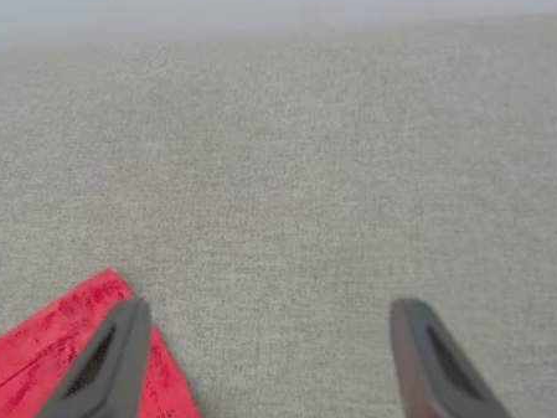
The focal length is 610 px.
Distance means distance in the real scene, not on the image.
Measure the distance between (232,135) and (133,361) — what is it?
250 millimetres

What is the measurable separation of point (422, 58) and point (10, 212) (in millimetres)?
248

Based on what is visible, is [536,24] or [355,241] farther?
[536,24]

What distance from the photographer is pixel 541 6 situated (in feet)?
1.858

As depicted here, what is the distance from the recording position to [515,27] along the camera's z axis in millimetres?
390

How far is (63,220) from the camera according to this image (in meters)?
0.303

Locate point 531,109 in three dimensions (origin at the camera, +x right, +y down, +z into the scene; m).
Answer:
(0.133, -0.052, 0.329)

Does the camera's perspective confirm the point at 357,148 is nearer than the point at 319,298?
No

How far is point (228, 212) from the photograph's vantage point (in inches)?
11.59

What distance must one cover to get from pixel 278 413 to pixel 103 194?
0.152 metres

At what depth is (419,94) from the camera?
345 millimetres

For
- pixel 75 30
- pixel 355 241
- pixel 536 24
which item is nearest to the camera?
pixel 355 241

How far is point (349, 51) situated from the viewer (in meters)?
0.390

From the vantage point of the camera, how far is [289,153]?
0.320 meters

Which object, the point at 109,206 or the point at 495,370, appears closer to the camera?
the point at 495,370

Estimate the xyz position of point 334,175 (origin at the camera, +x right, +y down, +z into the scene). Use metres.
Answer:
(0.027, -0.016, 0.305)

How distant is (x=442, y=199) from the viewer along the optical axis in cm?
28.8

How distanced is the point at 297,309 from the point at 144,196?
4.13 inches

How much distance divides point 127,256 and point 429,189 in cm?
14.6

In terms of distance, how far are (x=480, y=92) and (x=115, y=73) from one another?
222mm

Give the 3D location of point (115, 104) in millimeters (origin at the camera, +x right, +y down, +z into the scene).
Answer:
(-97, -62, 369)

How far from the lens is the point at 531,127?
1.047 feet

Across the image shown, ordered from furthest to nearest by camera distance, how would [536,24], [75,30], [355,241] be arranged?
[75,30]
[536,24]
[355,241]
